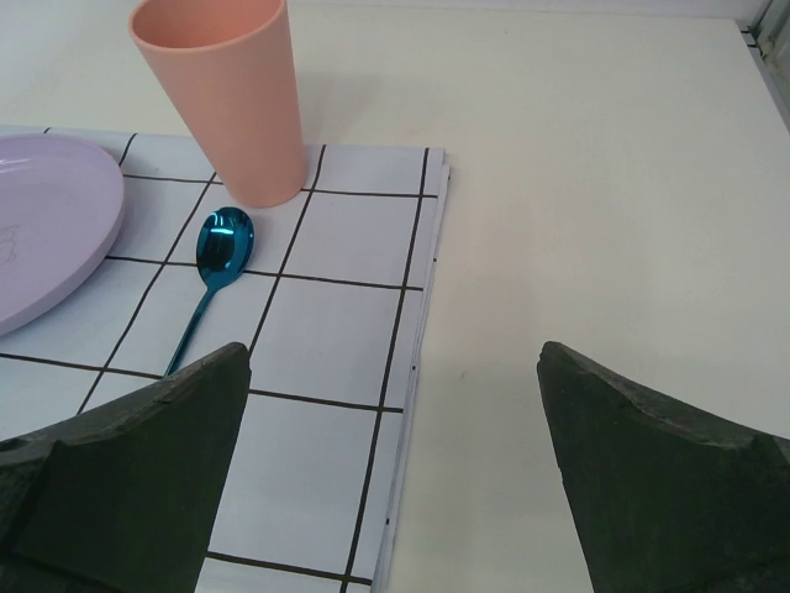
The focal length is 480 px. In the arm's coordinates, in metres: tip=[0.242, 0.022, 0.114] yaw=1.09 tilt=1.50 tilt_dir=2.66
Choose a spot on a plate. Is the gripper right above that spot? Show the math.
Plate: pixel (62, 185)
Where the gripper would land: (409, 460)
Gap right in the picture ≈ -0.266 m
Gap up in the picture ≈ 0.213 m
Picture right, in the arm's axes = (cos(yaw), sin(yaw)) = (cos(1.09), sin(1.09)) = (0.462, 0.887)
Picture up, in the arm's axes = (-sin(yaw), cos(yaw)) = (-0.887, 0.462)
Move = gap right · picture right + gap up · picture up = -0.266 · (0.462, 0.887) + 0.213 · (-0.887, 0.462) = (-0.312, -0.138) m
Target = tip + move = (0.242, 0.022) + (-0.312, -0.138) = (-0.070, -0.116) m
Distance to move = √((-0.312)² + (-0.138)²) = 0.341 m
Lined up (within 0.02 m)? 0.341 ≥ 0.02, so no
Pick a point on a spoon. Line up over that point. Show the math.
Spoon: pixel (226, 240)
Where the gripper would land: (409, 460)
Gap right in the picture ≈ -0.115 m
Gap up in the picture ≈ 0.135 m
Picture right, in the arm's axes = (cos(yaw), sin(yaw)) = (cos(1.09), sin(1.09)) = (0.462, 0.887)
Picture up, in the arm's axes = (-sin(yaw), cos(yaw)) = (-0.887, 0.462)
Move = gap right · picture right + gap up · picture up = -0.115 · (0.462, 0.887) + 0.135 · (-0.887, 0.462) = (-0.173, -0.040) m
Target = tip + move = (0.242, 0.022) + (-0.173, -0.040) = (0.069, -0.018) m
Distance to move = √((-0.173)² + (-0.040)²) = 0.178 m
Lined up already (within 0.02 m)? 0.178 ≥ 0.02, so no
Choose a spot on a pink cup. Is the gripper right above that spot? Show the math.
Pink cup: pixel (217, 54)
Where the gripper would land: (409, 460)
Gap right in the picture ≈ -0.091 m
Gap up in the picture ≈ 0.174 m
Picture right, in the arm's axes = (cos(yaw), sin(yaw)) = (cos(1.09), sin(1.09)) = (0.462, 0.887)
Picture up, in the arm's axes = (-sin(yaw), cos(yaw)) = (-0.887, 0.462)
Move = gap right · picture right + gap up · picture up = -0.091 · (0.462, 0.887) + 0.174 · (-0.887, 0.462) = (-0.196, 0.000) m
Target = tip + move = (0.242, 0.022) + (-0.196, 0.000) = (0.046, 0.022) m
Distance to move = √((-0.196)² + 0.000²) = 0.196 m
Lined up (within 0.02 m)? 0.196 ≥ 0.02, so no
